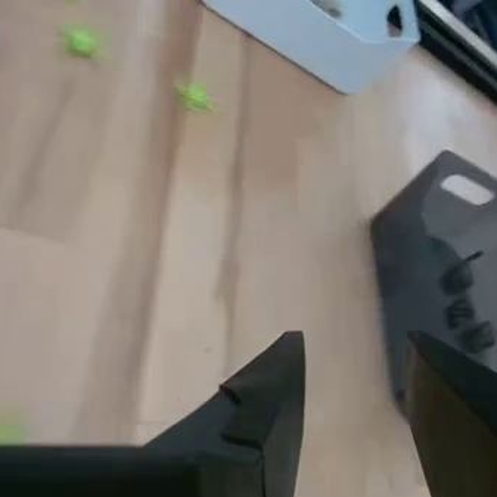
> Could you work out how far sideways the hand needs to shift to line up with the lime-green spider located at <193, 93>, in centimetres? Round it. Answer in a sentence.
The lateral move that lines the hand up with the lime-green spider located at <193, 93> is 9 cm left.
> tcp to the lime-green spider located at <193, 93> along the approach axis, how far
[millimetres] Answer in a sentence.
Depth-wise, along the approach, the lime-green spider located at <193, 93> lies in front of the fingers by 263 mm.
